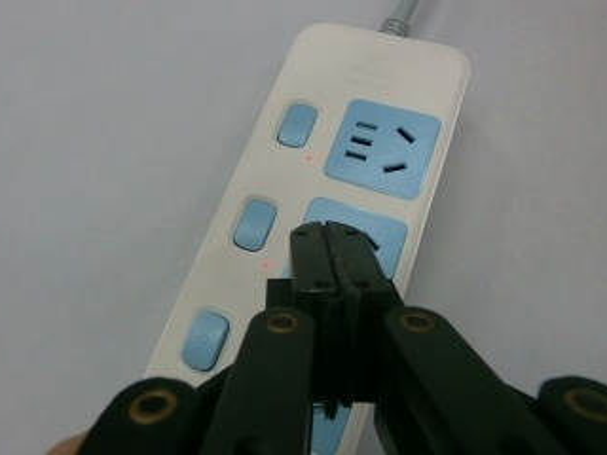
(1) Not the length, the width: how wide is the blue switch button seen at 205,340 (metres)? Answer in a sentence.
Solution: The real width of the blue switch button seen at 205,340 is roughly 0.012 m.
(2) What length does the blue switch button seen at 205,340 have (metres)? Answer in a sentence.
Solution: The true length of the blue switch button seen at 205,340, not its pixel size, is 0.018 m.
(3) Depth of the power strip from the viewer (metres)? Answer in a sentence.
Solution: From the lens, the power strip is about 0.148 m away.
